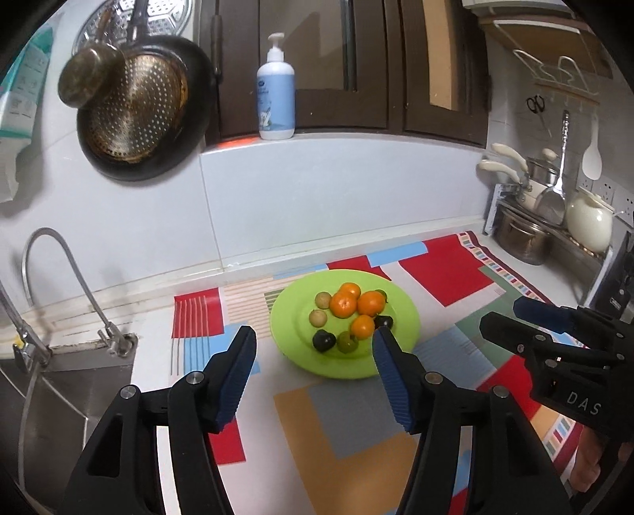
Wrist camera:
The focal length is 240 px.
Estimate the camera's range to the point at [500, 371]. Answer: Approx. 0.250 m
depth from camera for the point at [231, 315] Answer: Approx. 0.372 m
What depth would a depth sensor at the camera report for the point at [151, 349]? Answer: Approx. 0.307 m
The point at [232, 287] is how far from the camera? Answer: Approx. 0.406 m
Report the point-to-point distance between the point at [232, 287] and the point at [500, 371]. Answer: Approx. 0.455 m
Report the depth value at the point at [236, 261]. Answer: Approx. 0.417 m
